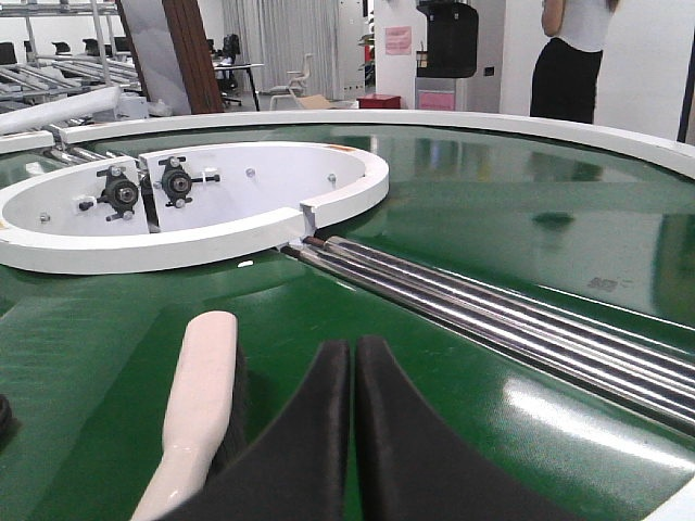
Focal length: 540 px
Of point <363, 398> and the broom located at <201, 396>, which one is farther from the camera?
The broom located at <201, 396>
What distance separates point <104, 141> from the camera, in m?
About 1.497 metres
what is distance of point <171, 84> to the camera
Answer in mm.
About 2114 millimetres
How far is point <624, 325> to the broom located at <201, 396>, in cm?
About 36.7 centimetres
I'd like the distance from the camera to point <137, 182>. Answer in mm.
About 1056 millimetres
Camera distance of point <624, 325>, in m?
About 0.475 metres
